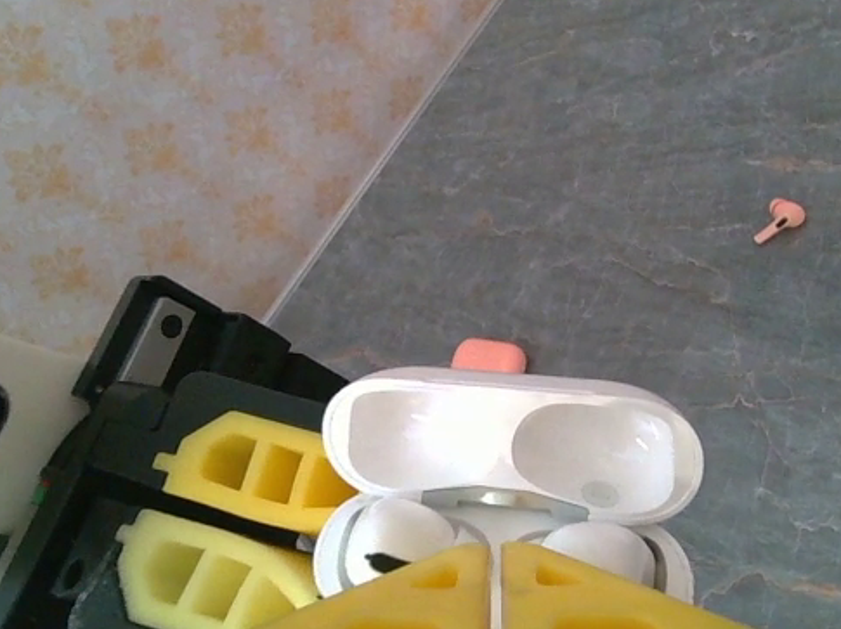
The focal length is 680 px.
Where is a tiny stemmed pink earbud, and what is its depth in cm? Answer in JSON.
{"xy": [789, 215], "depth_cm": 40.8}
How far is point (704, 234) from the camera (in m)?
0.448
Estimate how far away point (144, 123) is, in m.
0.626
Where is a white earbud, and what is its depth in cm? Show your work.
Position in the image: (609, 548)
Edges: (561, 528), (655, 564)
Size in the image = sqrt((655 - 561)**2 + (564 - 528)**2) = 101 px
Physical size ~ 1.6 cm
Depth = focal length * physical size / size in the image = 680 * 1.6 / 101 = 10.8 cm
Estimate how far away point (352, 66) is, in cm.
72.7
